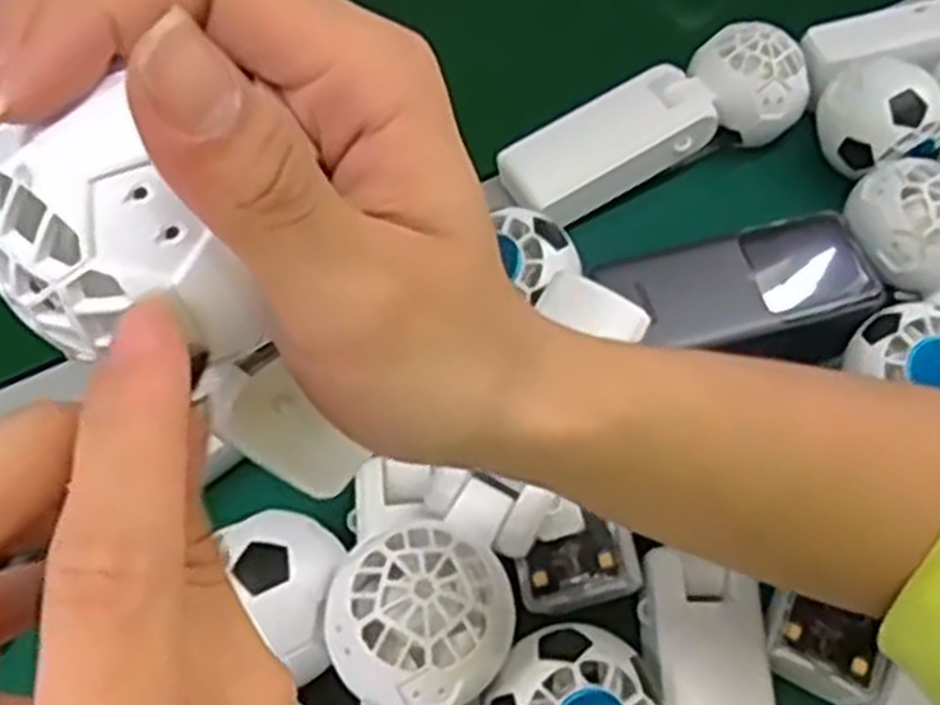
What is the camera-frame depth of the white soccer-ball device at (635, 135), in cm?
51.4
